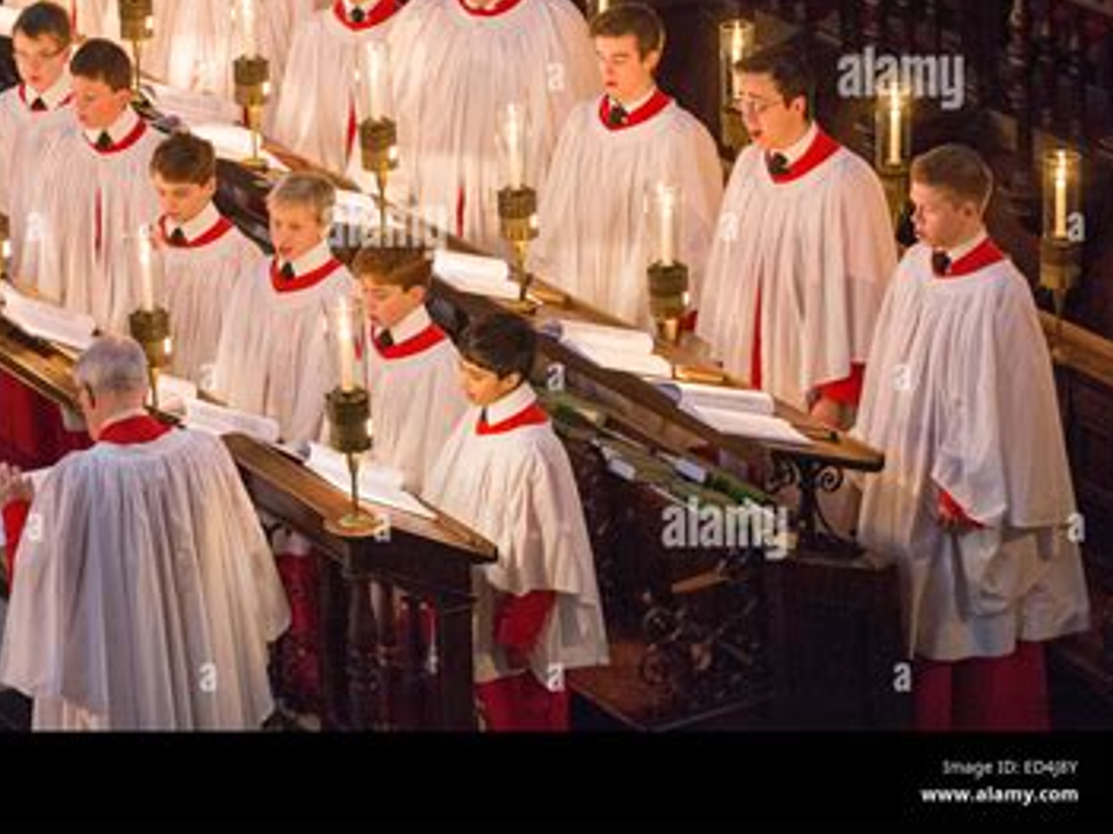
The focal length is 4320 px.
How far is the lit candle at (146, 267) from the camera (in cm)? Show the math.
Edges: (144, 224), (147, 310)
True span ≈ 24.7 cm
Span in the image = √((147 − 144)² + (310 − 224)²) = 86 px
Depth = focal length × true span ÷ span in the image = 4320 × 24.7 ÷ 86 = 1240.7 cm
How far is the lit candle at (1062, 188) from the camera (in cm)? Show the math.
Edges: (1061, 149), (1061, 239)
True span ≈ 26.8 cm
Span in the image = 239 − 149 = 90 px
Depth = focal length × true span ÷ span in the image = 4320 × 26.8 ÷ 90 = 1286.4 cm
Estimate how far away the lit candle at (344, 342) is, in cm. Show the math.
Edges: (342, 295), (349, 390)
True span ≈ 25.2 cm
Span in the image = √((349 − 342)² + (390 − 295)²) = 95 px
Depth = focal length × true span ÷ span in the image = 4320 × 25.2 ÷ 95 = 1145.9 cm
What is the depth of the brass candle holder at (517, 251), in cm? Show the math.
Edges: (517, 185), (517, 310)
True span ≈ 38.0 cm
Span in the image = 310 − 185 = 125 px
Depth = focal length × true span ÷ span in the image = 4320 × 38.0 ÷ 125 = 1313.3 cm
